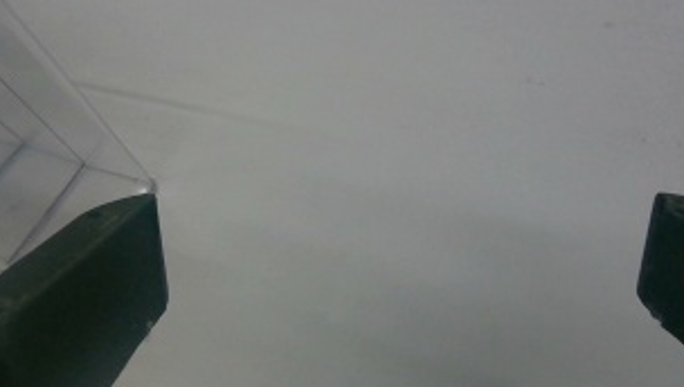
Operator: Quick one: how much further out is the point at (x=30, y=199) than the point at (x=457, y=331), in cm?
Robot: Approximately 6.0 centimetres
Operator: How far is the point at (x=424, y=268) from where the picture was taken, in cm?
Robot: Approximately 17.5 centimetres
Operator: Find the distance between the point at (x=489, y=79) and the point at (x=457, y=331). Answer in cm.
Robot: Approximately 11.5 centimetres
Operator: Kindly provide the distance between the point at (x=581, y=133) and the point at (x=509, y=352). Answer in cm.
Robot: Approximately 9.5 centimetres
Operator: Estimate depth: the point at (x=581, y=133). Answer in cm.
Robot: Approximately 19.4 centimetres
Operator: the point at (x=509, y=352) or the point at (x=489, y=79) nearer to camera
Robot: The point at (x=509, y=352)
Operator: Roughly how far is the point at (x=424, y=268) from the point at (x=30, y=199) in the actual scene, in cm?
Robot: Approximately 17.7 centimetres
Operator: I want to know how far the point at (x=617, y=82) is from the camera. Answer in cm.
Robot: Approximately 20.5 centimetres
